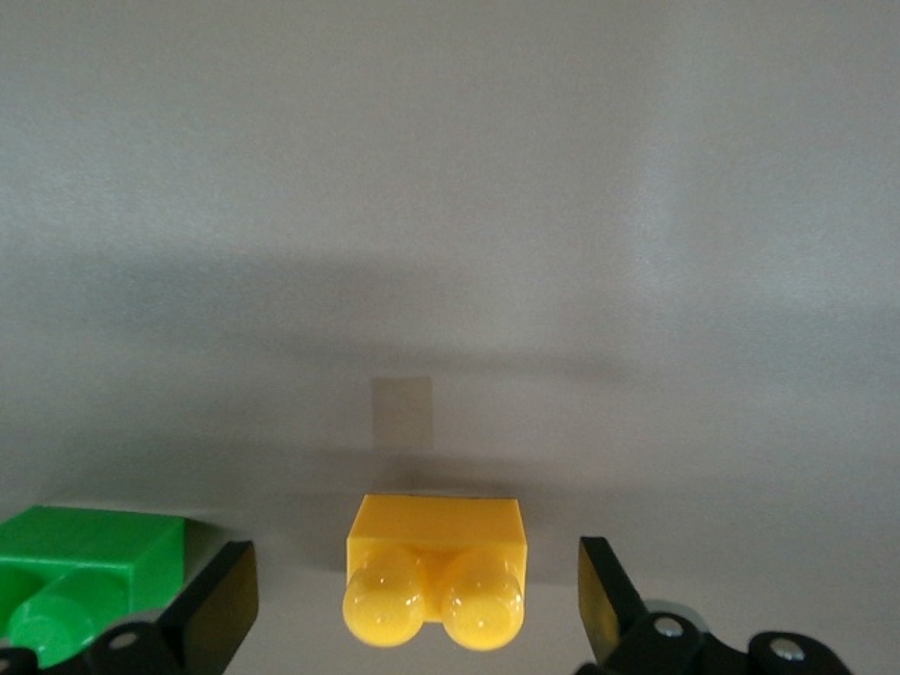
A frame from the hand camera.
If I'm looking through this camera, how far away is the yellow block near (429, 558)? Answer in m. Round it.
It's roughly 0.19 meters from the lens.
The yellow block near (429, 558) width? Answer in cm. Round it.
It measures about 6 centimeters.
